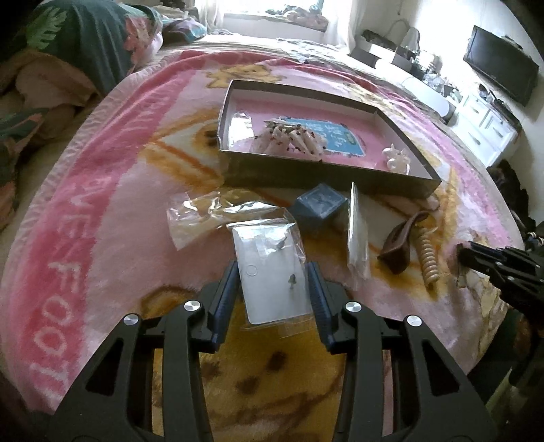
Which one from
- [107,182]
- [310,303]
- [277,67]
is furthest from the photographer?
[277,67]

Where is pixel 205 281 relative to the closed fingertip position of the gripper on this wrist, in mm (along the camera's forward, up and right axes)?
(6, -11, -45)

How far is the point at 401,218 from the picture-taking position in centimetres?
21.6

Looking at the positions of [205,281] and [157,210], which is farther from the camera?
[157,210]

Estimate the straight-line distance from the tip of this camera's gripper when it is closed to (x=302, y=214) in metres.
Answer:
0.056

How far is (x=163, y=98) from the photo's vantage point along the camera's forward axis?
31.1cm

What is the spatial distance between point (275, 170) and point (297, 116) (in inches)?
7.14

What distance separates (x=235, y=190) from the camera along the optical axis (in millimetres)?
182

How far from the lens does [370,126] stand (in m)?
0.360

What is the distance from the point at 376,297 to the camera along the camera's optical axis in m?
0.144

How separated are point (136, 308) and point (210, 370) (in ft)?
0.222

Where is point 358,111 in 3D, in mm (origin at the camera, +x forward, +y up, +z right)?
(363, 214, 178)

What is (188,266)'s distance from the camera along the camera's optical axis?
14.1 cm

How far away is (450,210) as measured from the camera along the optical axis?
256mm

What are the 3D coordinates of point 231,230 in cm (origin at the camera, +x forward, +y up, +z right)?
(13.4, -0.9, -2.6)

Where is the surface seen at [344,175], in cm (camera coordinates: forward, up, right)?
(19.9, 4.1, 7.4)

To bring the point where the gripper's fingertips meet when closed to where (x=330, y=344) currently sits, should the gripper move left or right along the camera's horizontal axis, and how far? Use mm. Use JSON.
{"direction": "right", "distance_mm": 21}

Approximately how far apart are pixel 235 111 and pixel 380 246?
0.275m

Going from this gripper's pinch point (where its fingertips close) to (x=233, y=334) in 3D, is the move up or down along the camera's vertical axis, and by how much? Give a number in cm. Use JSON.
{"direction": "down", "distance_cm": 3.9}

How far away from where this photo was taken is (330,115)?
34.5 cm

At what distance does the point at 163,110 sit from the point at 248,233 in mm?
296

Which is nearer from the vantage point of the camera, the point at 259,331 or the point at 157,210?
the point at 259,331

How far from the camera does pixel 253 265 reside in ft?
0.389

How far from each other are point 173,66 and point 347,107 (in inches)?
17.43

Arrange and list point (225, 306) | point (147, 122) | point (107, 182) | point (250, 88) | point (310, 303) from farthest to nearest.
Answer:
point (250, 88), point (147, 122), point (107, 182), point (310, 303), point (225, 306)

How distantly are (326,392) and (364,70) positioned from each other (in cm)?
137.6

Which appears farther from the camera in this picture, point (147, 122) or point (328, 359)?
point (147, 122)
